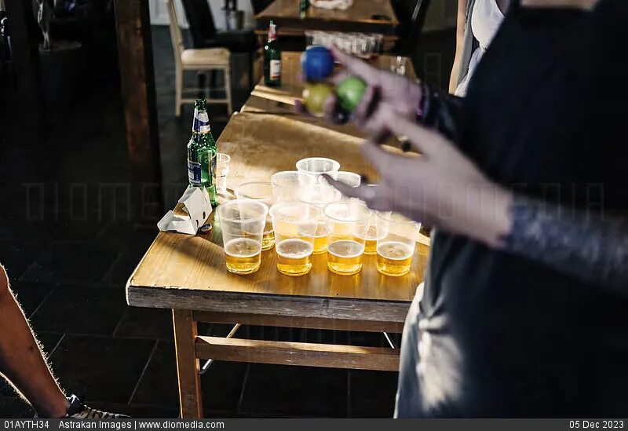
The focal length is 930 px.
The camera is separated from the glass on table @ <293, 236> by 176 centimeters.
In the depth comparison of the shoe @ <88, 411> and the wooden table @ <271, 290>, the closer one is the wooden table.
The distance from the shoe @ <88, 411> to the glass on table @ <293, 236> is 72 centimeters.
